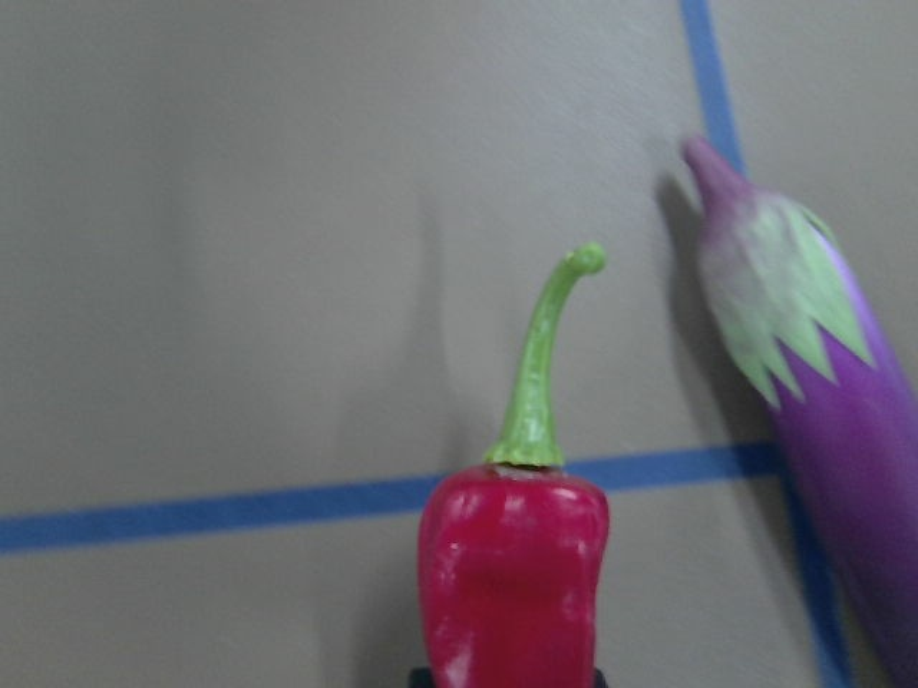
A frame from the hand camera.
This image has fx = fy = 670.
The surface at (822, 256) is 3.4 centimeters above the table.
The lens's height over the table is 18.8 centimeters.
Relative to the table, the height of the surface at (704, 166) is 2.0 centimeters.
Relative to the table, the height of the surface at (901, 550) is 3.1 centimeters.
